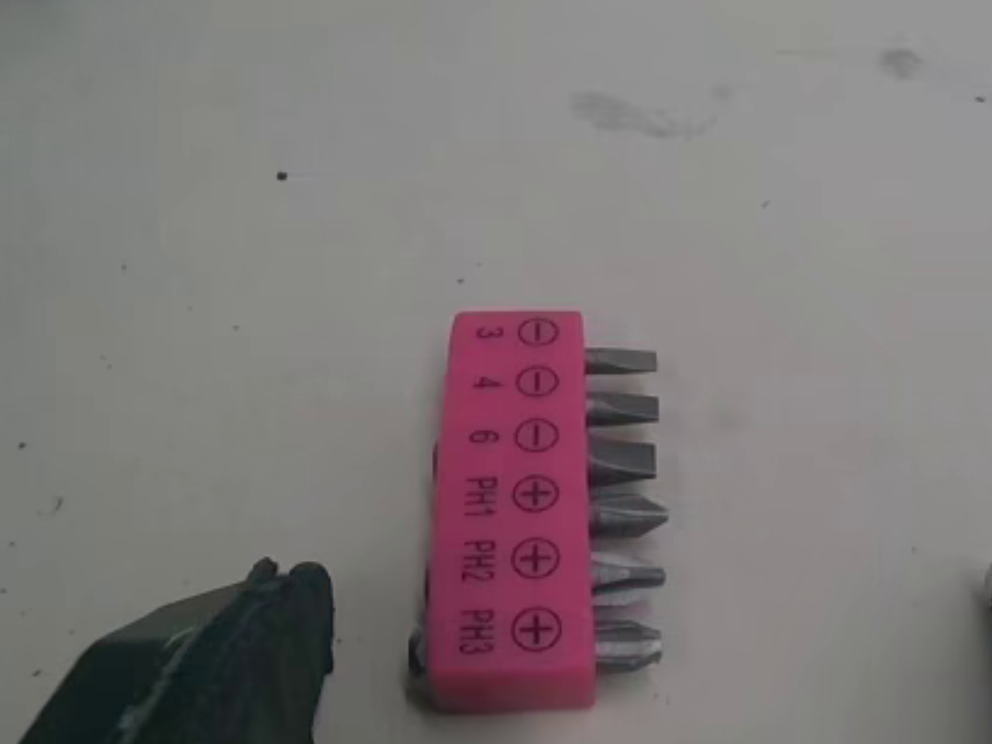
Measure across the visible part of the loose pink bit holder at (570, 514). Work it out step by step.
True size: about 2.4 cm
Edges: (434, 509), (665, 518)
Size in pixels = sqrt((665 - 434)^2 + (518 - 509)^2) = 231 px
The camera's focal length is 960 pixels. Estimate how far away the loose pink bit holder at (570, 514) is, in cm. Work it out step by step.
Distance from the camera = focal length * true size / size in pixels = 960 * 2.4 / 231 = 10.0 cm
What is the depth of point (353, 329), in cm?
12.1
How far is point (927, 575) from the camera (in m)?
0.101
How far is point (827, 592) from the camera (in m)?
0.099
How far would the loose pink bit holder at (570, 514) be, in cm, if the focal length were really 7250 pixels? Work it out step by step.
Distance from the camera = focal length * true size / size in pixels = 7250 * 2.4 / 231 = 75.3 cm
